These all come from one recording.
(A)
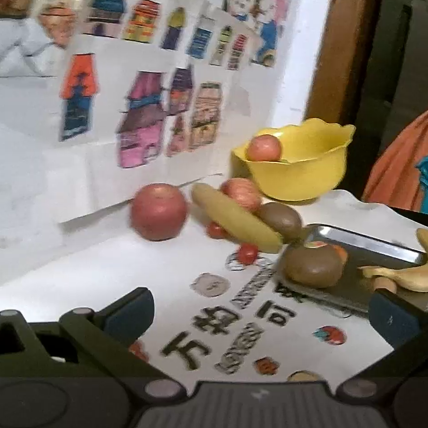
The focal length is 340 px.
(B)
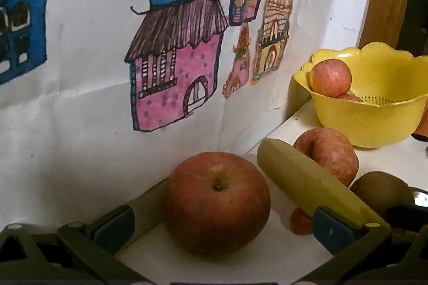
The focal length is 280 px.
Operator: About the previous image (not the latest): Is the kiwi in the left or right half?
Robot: right
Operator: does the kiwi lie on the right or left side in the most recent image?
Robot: right
